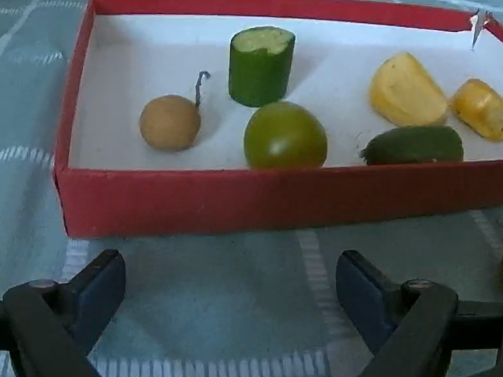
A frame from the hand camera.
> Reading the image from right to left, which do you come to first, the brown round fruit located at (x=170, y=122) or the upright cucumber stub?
The upright cucumber stub
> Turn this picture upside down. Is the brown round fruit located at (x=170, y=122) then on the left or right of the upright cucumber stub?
Right
